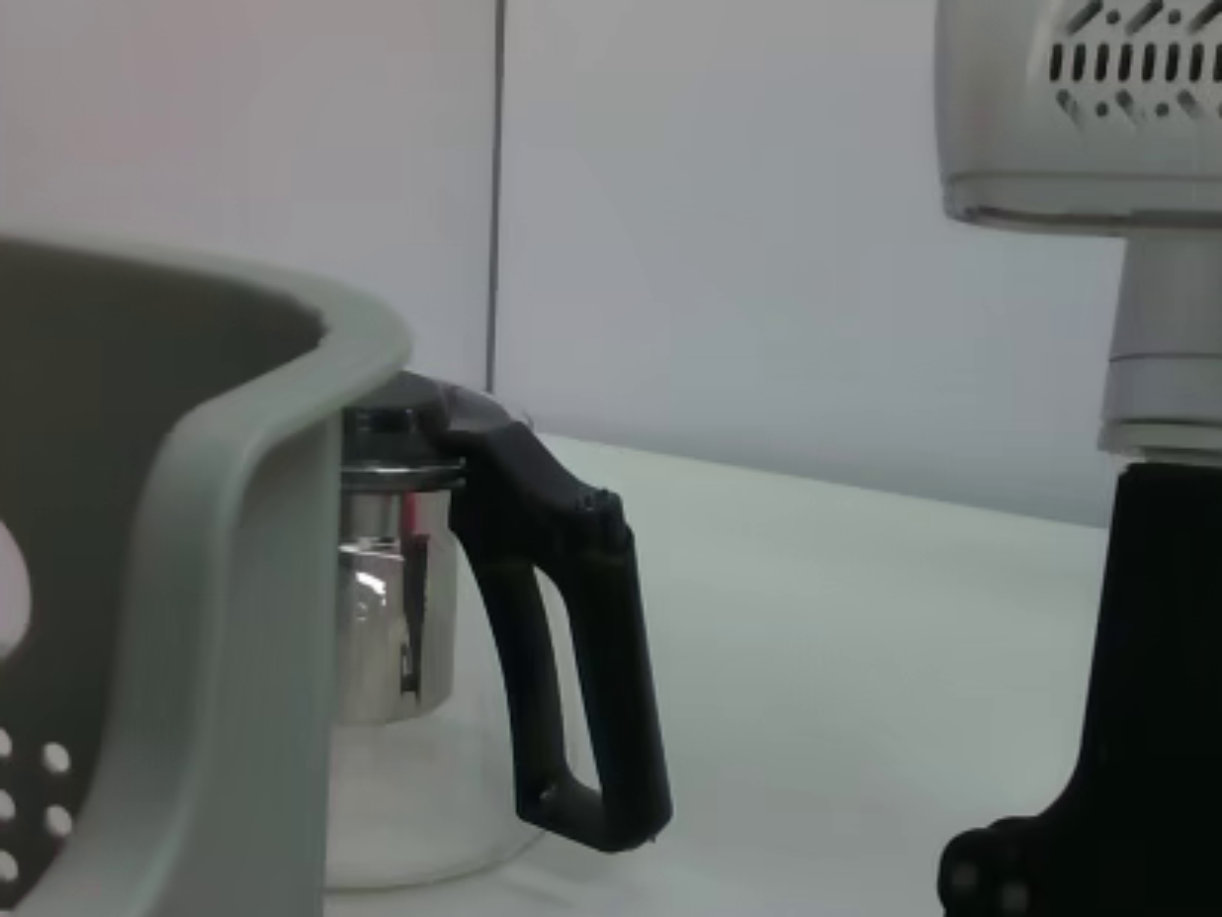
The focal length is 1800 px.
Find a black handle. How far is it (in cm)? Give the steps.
Position in the image: (523, 520)
Edge pixels: (516, 422), (615, 850)
Span in pixels = √((615 − 516)² + (850 − 422)²) = 439 px
True span ≈ 10.8 cm
Distance from the camera = focal length × true span / span in pixels = 1800 × 10.8 / 439 = 44.3 cm
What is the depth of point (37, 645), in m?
0.261
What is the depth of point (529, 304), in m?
0.838
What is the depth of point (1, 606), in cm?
56.1
